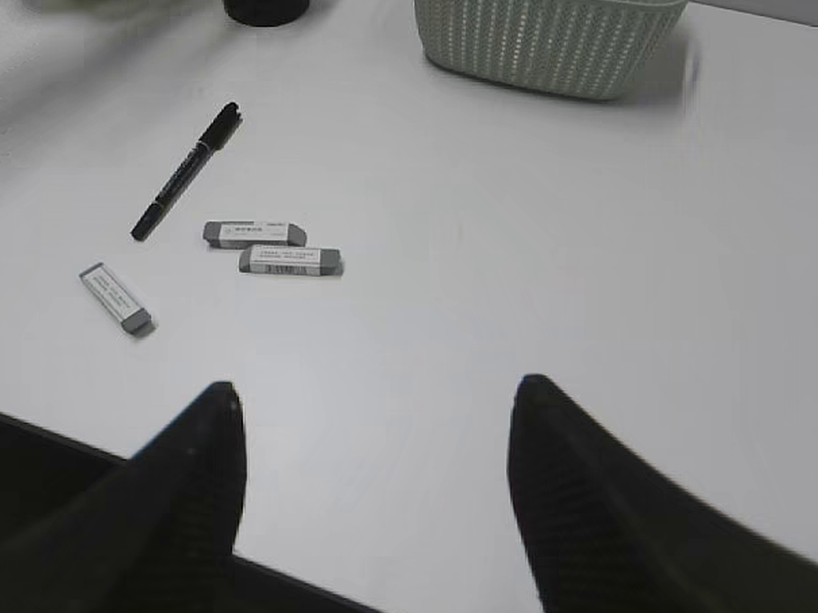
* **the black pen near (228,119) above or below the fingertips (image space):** above
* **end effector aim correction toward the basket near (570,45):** 14 centimeters right, 4 centimeters up
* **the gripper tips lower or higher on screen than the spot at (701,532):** higher
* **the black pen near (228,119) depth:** 49 centimeters
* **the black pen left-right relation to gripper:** left
